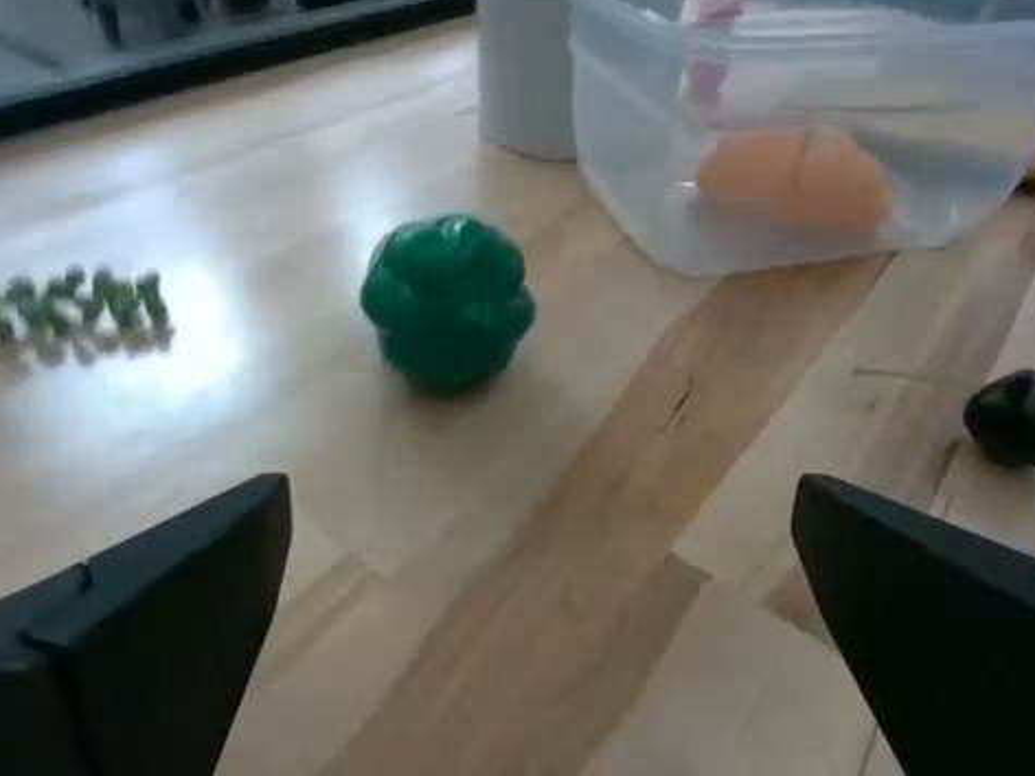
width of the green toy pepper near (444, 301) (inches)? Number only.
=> 1.7
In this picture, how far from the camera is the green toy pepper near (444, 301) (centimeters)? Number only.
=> 18.5
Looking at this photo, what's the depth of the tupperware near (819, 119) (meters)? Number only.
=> 0.217
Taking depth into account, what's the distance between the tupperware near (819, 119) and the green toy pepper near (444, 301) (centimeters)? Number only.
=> 13.2
